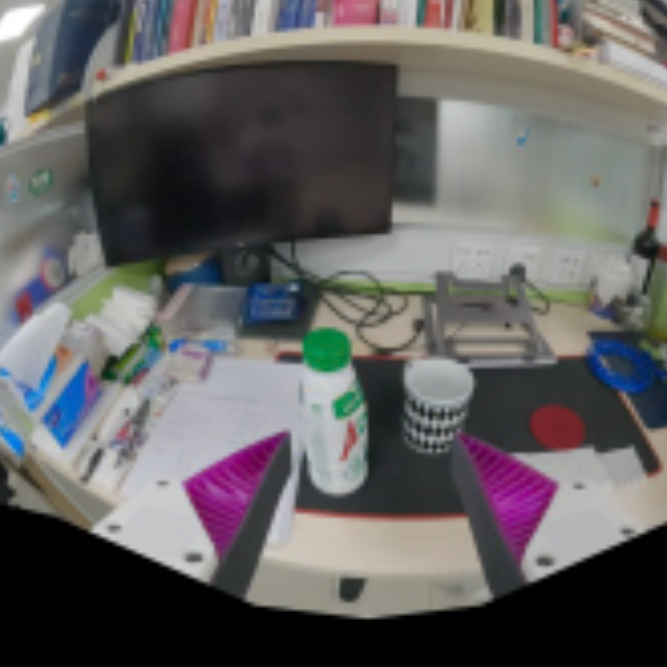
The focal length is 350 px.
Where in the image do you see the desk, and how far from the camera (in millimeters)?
(369, 543), 324 millimeters

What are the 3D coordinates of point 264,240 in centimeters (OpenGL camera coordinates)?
(-12.8, 16.7, -62.3)

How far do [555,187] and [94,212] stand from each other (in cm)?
92.9

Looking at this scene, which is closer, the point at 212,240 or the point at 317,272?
the point at 212,240

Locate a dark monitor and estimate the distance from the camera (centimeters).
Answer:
(240, 159), 53.1 centimeters

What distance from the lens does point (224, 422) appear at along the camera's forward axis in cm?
47.8

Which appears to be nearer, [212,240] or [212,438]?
[212,438]

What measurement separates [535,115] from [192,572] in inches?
30.80

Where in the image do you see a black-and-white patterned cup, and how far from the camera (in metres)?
(438, 406), 0.366 metres

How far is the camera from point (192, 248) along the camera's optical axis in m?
0.605

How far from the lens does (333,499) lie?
372 millimetres

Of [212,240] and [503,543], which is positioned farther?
[212,240]

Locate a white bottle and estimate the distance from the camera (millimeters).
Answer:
(333, 418), 299 millimeters

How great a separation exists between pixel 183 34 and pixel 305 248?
19.98 inches

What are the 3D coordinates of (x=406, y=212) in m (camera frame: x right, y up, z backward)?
(0.146, 0.245, -0.678)

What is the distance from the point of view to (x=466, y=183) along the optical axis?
0.624 metres

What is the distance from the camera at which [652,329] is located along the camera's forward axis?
50.4 centimetres

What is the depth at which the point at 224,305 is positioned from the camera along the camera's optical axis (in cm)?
67.0

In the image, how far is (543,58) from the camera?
0.280 metres

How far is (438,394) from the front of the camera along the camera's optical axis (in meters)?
0.430

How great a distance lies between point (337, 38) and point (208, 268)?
519 millimetres
